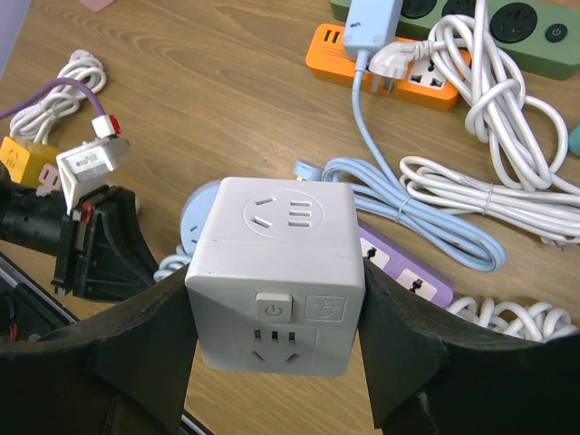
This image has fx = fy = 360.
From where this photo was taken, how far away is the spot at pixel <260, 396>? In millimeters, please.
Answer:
About 405 mm
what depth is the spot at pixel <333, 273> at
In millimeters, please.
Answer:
About 116 mm
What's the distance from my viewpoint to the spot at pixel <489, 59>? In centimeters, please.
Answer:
About 31 cm
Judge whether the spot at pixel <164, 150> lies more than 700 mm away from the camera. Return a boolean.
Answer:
False
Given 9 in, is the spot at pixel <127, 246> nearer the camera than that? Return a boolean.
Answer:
False
